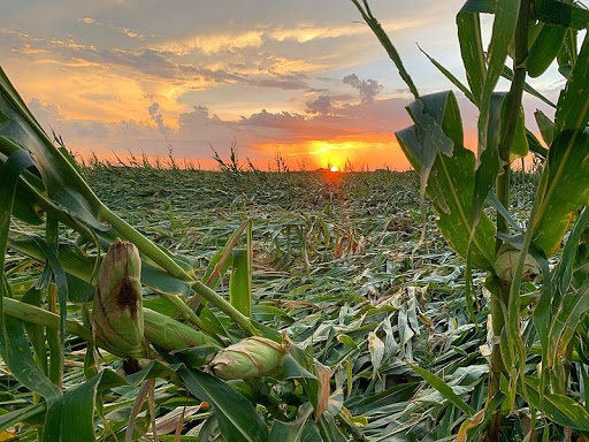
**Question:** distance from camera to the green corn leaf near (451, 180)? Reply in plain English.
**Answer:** It's roughly 1.49m from the lens.

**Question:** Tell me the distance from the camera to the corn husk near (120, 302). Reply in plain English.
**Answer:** About 1.30m.

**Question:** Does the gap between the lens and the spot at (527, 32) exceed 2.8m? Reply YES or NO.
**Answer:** NO

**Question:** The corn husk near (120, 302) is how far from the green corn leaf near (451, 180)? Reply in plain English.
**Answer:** My estimate is 0.63m.

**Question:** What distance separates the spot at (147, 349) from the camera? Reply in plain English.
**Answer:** Close to 1.44m.

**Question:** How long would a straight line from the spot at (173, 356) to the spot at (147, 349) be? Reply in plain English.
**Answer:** Roughly 0.05m in a straight line.

